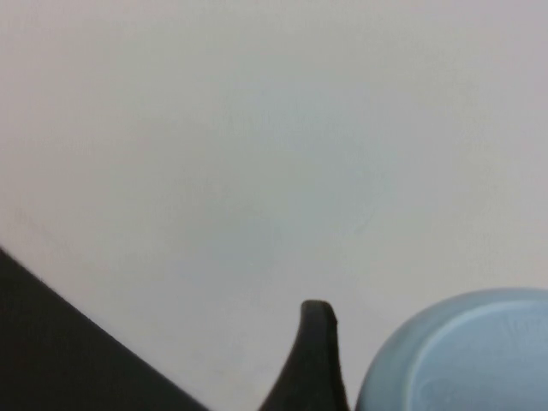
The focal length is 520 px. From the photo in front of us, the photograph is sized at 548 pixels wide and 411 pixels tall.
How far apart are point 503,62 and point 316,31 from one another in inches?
7.51

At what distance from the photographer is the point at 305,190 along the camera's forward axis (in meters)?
0.617

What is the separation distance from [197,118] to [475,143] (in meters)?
0.308

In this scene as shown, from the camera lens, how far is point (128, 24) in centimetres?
54.1

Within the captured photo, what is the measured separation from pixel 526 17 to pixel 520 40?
22 millimetres

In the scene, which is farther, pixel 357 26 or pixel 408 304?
pixel 408 304

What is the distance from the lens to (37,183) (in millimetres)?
628

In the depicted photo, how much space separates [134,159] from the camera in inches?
24.04

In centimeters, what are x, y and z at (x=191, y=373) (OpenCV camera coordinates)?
(-11.9, 22.9, 73.4)

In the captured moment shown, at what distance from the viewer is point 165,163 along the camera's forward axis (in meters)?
0.612

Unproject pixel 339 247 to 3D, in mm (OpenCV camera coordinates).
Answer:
(79, 46, 648)

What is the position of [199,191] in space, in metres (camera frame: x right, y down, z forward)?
(-0.092, -0.023, 0.625)

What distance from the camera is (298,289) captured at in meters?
0.675

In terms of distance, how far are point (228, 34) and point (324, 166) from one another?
0.586 feet

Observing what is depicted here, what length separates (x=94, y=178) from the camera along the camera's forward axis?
0.621 metres

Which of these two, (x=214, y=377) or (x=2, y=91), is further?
(x=214, y=377)

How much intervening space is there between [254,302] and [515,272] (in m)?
0.326

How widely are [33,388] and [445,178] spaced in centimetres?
50.3

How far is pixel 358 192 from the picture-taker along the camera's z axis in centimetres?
61.2

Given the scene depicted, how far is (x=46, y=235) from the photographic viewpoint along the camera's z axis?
656 mm
